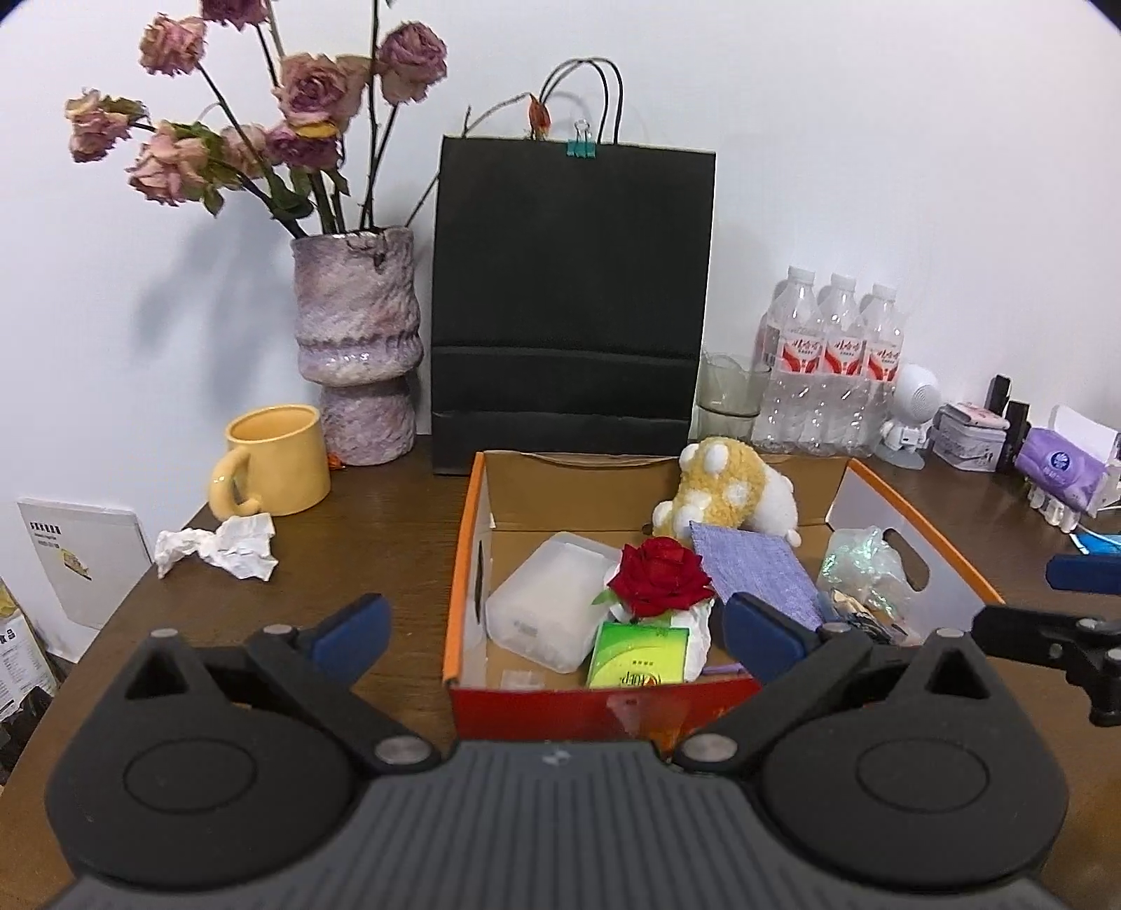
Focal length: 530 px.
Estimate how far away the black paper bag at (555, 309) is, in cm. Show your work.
Physical size: about 25.4 cm
Opposite edges: (431, 304), (704, 317)
Size in the image = sqrt((704 - 431)^2 + (317 - 304)^2) = 273 px
Distance = focal length * physical size / size in the image = 530 * 25.4 / 273 = 49.3 cm
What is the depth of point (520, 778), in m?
0.05
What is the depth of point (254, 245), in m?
0.52
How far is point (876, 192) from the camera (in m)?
0.51
